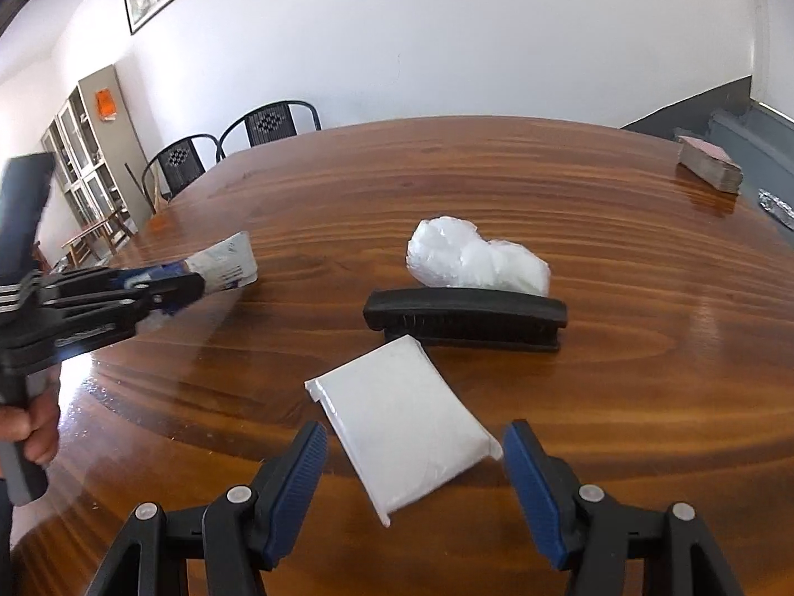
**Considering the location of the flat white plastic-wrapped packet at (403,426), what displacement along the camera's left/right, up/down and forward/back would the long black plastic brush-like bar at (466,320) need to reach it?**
left: 2.9 cm / down: 4.3 cm / back: 3.1 cm

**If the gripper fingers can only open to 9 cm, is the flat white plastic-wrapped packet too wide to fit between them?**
no

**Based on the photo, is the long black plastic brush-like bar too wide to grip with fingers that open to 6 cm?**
no

